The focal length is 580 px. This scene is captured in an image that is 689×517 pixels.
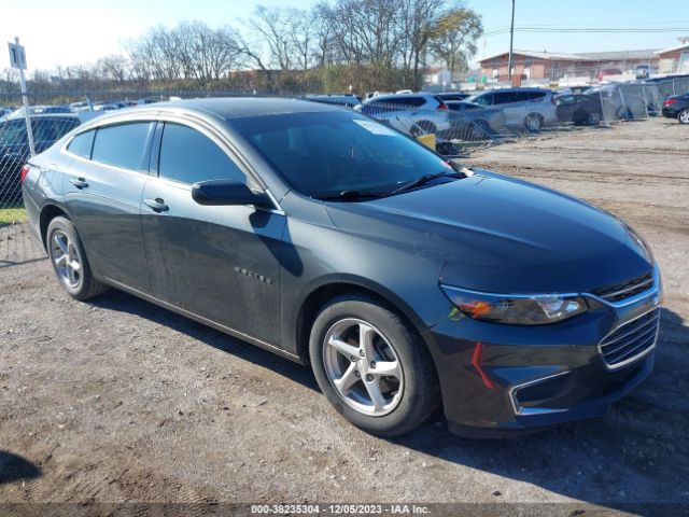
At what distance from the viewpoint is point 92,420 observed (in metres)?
3.41

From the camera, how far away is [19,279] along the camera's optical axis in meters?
6.07

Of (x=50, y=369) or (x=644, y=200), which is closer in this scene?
(x=50, y=369)

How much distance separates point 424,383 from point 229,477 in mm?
1064

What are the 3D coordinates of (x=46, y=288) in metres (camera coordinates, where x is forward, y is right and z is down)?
(5.74, -2.94, 0.29)

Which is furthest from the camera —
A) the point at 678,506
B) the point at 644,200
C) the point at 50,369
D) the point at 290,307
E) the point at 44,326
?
the point at 644,200

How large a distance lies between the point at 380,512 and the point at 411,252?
3.92ft

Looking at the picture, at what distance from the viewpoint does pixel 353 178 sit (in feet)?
12.1

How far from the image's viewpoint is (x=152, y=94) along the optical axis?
14.8m

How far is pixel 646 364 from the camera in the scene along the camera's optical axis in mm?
3074

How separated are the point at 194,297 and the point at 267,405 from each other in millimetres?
919

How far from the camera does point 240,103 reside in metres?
4.21

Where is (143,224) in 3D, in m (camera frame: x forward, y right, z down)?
(4.10, -1.42, -0.24)

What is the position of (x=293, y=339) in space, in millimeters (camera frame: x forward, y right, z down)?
(3371, -297, 471)

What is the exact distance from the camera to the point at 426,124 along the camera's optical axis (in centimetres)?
1770

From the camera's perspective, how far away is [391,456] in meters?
2.98

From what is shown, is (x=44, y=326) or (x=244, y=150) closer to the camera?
(x=244, y=150)

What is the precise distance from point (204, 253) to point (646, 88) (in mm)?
31785

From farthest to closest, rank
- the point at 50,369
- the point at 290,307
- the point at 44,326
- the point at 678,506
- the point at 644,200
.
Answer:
the point at 644,200 → the point at 44,326 → the point at 50,369 → the point at 290,307 → the point at 678,506

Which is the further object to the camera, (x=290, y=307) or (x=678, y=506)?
(x=290, y=307)

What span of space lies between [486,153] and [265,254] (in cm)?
1379

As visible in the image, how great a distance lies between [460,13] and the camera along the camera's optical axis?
6662 cm

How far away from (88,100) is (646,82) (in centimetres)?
2942
